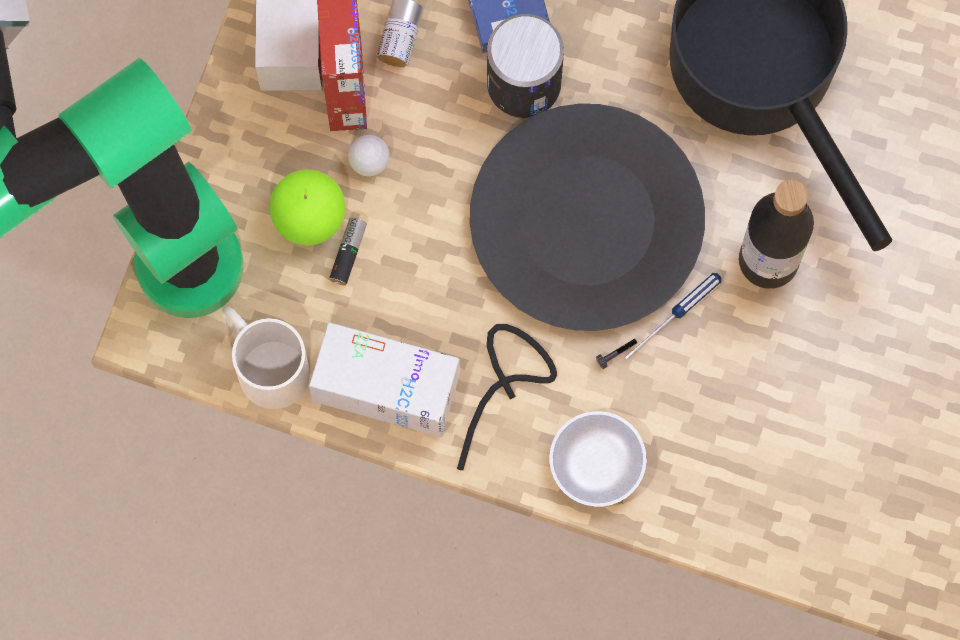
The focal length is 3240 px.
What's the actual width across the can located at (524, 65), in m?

0.07 metres

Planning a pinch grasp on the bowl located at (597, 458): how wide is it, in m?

0.09 metres

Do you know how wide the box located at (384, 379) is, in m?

0.08 metres

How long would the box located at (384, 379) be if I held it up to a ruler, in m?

0.13 metres

